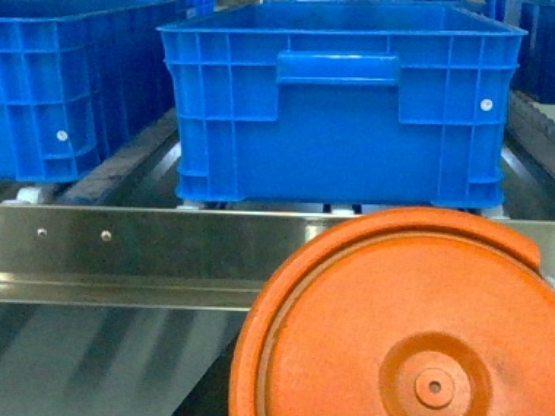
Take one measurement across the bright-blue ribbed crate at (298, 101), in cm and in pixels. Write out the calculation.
Physical span ≈ 29.8 cm
Edges: (175, 98), (505, 106)
Span in pixels = √((505 - 175)² + (106 - 98)²) = 330 px
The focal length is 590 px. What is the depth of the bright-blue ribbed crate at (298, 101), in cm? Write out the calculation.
Distance from the camera = focal length · physical span / span in pixels = 590 · 29.8 / 330 = 53.3 cm
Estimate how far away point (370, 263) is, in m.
0.069
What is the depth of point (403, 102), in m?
0.521
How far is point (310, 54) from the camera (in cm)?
49.5
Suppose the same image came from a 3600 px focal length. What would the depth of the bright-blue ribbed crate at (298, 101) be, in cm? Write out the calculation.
Distance from the camera = focal length · physical span / span in pixels = 3600 · 29.8 / 330 = 325.1 cm
